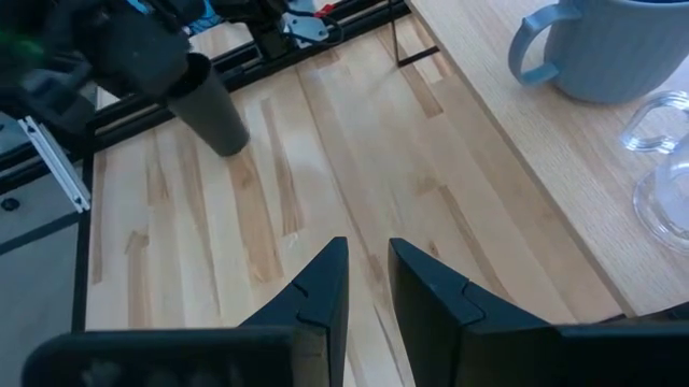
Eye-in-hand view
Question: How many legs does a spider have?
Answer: A spider has eight legs.

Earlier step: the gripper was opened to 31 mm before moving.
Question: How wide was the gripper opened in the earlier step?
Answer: 31 mm

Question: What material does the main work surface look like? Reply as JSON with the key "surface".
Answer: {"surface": "light wood"}

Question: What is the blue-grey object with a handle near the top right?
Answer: A mug

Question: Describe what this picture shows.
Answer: A black two-fingered gripper points toward a mostly bare pale tabletop, with a mug and a clear glass item on the right and dark equipment at the upper left.

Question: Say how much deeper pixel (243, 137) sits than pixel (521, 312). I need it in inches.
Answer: Approx. 17.5 in.

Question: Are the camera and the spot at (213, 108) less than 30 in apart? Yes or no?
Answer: Yes.

